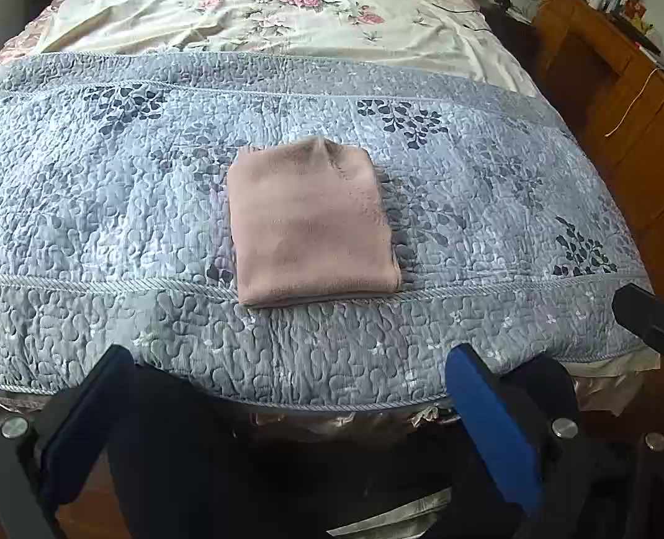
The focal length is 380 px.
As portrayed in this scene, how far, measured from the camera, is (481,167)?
28.42 inches

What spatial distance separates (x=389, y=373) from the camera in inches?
19.39

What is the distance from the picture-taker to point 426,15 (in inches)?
44.85

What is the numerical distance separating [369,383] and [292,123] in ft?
1.694

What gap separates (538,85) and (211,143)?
7.734 feet

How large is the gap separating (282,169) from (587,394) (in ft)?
2.336

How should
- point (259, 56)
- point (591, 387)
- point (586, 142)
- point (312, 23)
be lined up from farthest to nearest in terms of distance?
1. point (586, 142)
2. point (312, 23)
3. point (259, 56)
4. point (591, 387)

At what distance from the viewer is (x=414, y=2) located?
1.190 meters

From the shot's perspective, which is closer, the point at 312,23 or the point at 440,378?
the point at 440,378

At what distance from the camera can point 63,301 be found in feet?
1.377

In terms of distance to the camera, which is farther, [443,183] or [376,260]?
[443,183]

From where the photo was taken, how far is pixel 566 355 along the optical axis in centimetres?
53.1

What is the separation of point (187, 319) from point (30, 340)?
231mm

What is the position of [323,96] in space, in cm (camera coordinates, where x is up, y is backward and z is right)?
(38.8, -79.4, -1.4)

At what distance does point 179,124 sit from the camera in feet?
2.116

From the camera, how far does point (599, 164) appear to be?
165.9 cm

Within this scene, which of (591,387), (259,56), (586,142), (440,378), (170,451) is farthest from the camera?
(586,142)

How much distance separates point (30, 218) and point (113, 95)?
0.344 m

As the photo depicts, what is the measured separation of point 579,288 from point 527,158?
33.7 cm

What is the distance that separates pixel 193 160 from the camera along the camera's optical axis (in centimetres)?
59.4

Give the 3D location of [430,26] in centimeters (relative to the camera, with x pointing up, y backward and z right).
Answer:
(81.6, -107.8, 36.0)

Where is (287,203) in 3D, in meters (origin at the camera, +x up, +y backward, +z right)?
(0.090, -0.514, -0.061)

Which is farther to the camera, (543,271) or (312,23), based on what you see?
(312,23)
